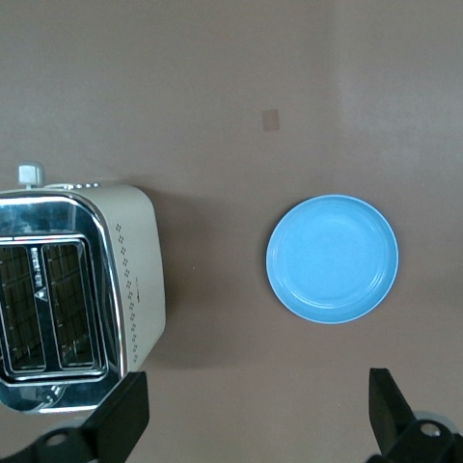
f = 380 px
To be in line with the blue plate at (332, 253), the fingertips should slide 3.2 inches right.
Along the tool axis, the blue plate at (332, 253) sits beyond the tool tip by 16.2 inches.
